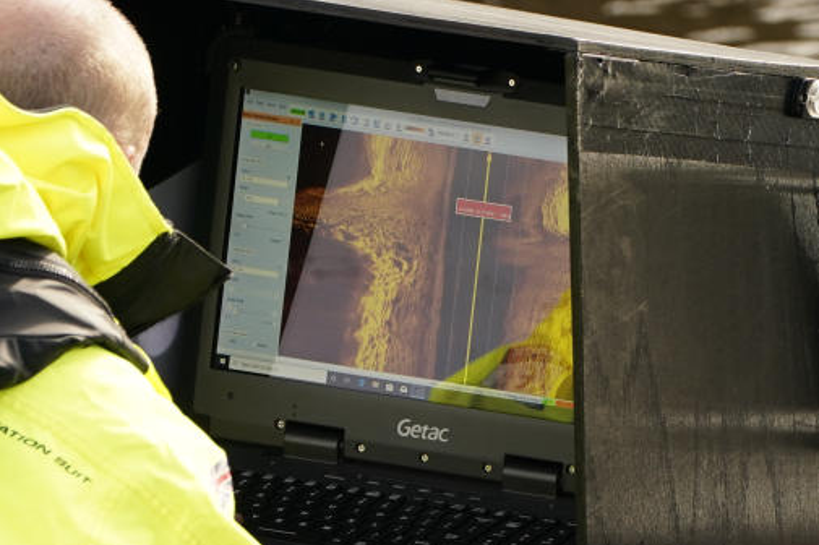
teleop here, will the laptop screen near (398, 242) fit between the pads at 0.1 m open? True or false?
False.
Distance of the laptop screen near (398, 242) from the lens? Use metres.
2.34
